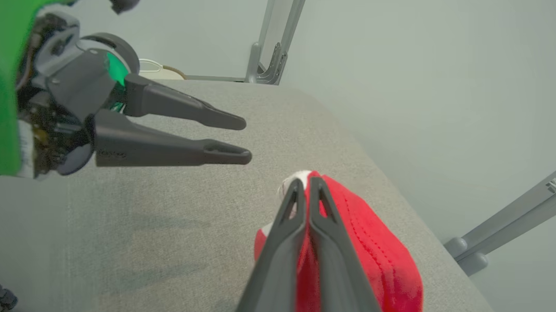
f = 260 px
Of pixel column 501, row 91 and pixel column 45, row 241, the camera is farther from pixel column 501, row 91.
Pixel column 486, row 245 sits 54 centimetres from the camera.
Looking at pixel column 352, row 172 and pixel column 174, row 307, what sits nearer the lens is pixel column 174, row 307.
